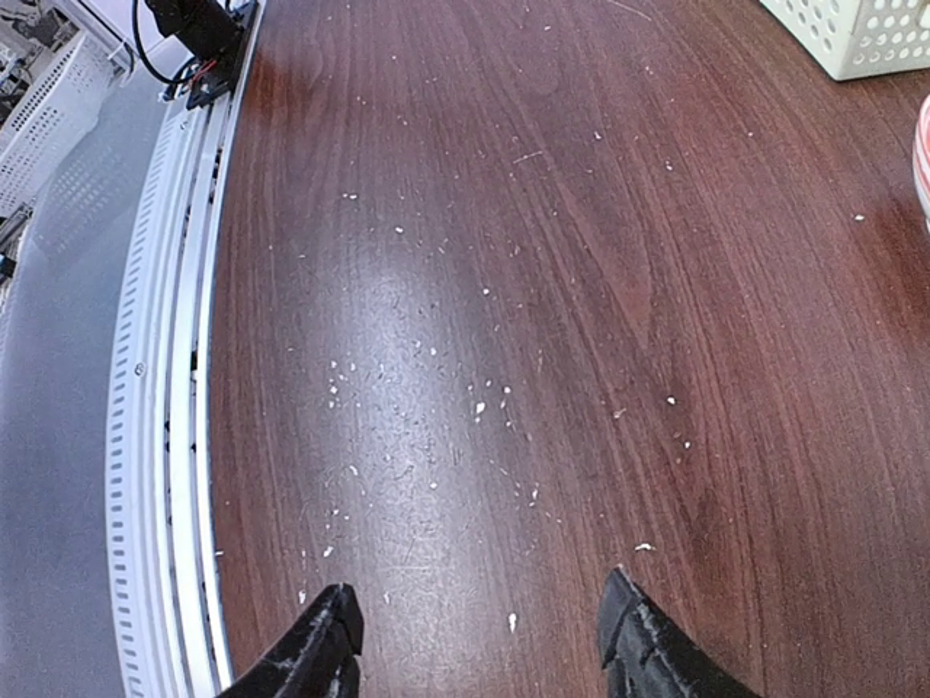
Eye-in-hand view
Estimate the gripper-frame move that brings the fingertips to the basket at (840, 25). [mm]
Travel 214 mm right, 183 mm up and 187 mm forward.
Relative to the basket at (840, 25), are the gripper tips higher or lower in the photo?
In the photo, the gripper tips appear lower than the basket at (840, 25).
